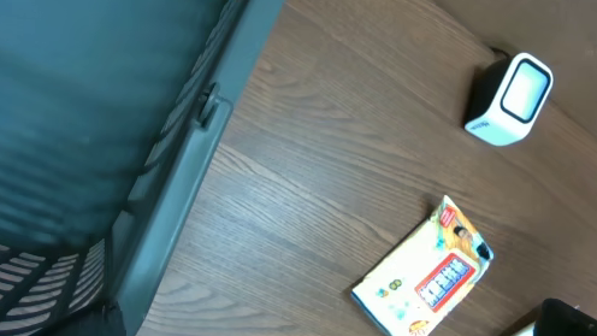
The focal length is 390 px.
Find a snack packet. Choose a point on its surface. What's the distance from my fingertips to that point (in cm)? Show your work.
Where the fingertips would meet: pixel (317, 319), depth ~ 9.5 cm
Snack packet: pixel (414, 287), depth ~ 53.2 cm
Ahead = object depth - fingertip depth = 53.2 - 9.5 = 43.7 cm
Right of the fingertips ~ 12.7 cm
Down from the fingertips ~ 11.0 cm
Total distance = sqrt(ahead**2 + right**2 + down**2) = sqrt(43.7**2 + 12.7**2 + 11.0**2) = 46.8 cm
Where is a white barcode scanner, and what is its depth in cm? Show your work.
Pixel: (514, 84)
Edge pixels: (485, 140), (528, 54)
Size in pixels = sqrt((528 - 485)**2 + (140 - 54)**2) = 96 px
Real size ~ 14.0 cm
Distance from the camera = focal length * real size / size in pixels = 390 * 14.0 / 96 = 56.9 cm
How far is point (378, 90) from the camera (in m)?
0.57
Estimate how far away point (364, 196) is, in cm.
54.6
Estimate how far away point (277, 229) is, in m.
0.49
